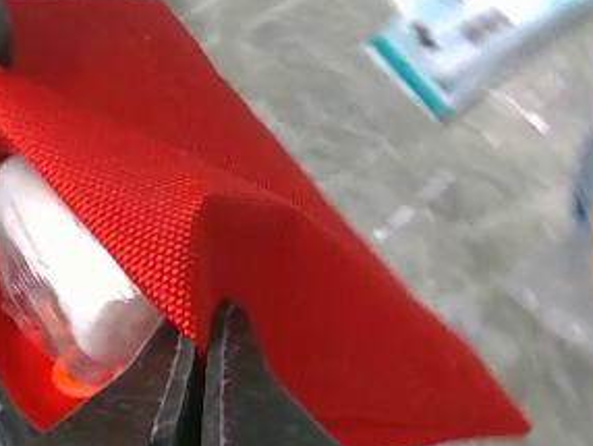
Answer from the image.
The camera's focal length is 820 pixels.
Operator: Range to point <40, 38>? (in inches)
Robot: The depth is 7.5 inches.
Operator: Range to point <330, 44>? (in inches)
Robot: The depth is 16.4 inches.
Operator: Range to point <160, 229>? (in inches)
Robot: The depth is 5.2 inches.
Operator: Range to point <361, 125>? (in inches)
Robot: The depth is 15.7 inches.
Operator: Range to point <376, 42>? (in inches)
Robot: The depth is 15.9 inches.
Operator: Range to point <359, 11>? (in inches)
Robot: The depth is 16.3 inches.
